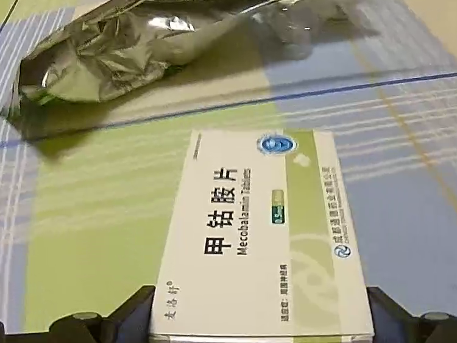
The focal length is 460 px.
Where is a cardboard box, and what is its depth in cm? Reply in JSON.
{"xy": [259, 287], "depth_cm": 13.8}
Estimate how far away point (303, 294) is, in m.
0.137
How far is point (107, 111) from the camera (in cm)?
26.8
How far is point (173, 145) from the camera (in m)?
0.250
